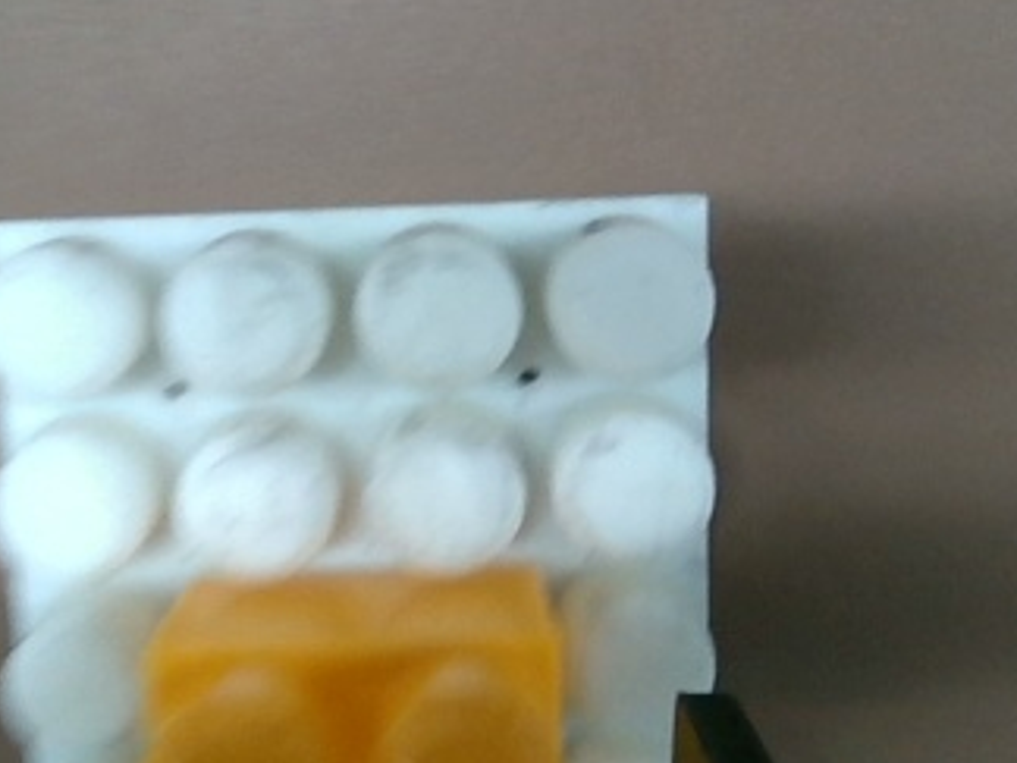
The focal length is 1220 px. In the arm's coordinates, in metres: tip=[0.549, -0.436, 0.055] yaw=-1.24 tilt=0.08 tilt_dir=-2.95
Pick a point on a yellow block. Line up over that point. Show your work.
Yellow block: pixel (356, 714)
Going straight down, the gripper lands at: (333, 616)
Offset right in the picture ≈ 0.003 m
Offset up in the picture ≈ -0.013 m
Picture right, in the arm's axes = (cos(yaw), sin(yaw)) = (cos(-1.24), sin(-1.24)) = (0.325, -0.946)
Picture up, in the arm's axes = (-sin(yaw), cos(yaw)) = (0.946, 0.325)
Move = offset right * picture right + offset up * picture up = 0.003 * (0.325, -0.946) + (-0.013) * (0.946, 0.325) = (-0.011, -0.007) m
New position = tip + move = (0.549, -0.436) + (-0.011, -0.007) = (0.538, -0.443) m
Distance to move = sqrt((-0.011)^2 + (-0.007)^2) = 0.013 m
Lined up before the move (within 0.02 m)? 0.013 < 0.02, so yes
